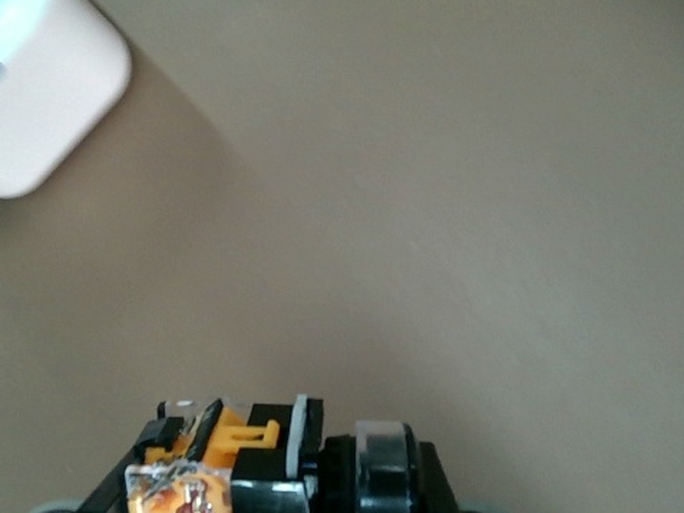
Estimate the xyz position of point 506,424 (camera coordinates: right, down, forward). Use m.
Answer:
(0.118, 0.121, 0.398)

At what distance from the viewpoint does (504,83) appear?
17.09 inches

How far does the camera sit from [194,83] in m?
0.494

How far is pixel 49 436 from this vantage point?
47.4 centimetres

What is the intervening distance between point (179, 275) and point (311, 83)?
7.78 inches

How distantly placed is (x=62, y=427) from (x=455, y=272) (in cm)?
36.1

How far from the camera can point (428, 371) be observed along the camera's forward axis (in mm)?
415

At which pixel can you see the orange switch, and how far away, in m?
(257, 506), 0.118 m

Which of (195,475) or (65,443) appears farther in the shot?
(65,443)

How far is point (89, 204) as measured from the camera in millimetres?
500

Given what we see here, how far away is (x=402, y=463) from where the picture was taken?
0.127 m

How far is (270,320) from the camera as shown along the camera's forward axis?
0.447 meters

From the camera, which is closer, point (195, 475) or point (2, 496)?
point (195, 475)

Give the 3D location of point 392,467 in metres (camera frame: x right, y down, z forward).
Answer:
(0.011, 0.048, 0.125)

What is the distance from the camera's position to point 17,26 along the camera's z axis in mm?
345

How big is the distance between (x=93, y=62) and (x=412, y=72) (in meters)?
0.267

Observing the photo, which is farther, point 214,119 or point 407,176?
point 214,119

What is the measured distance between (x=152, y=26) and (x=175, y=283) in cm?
24.4
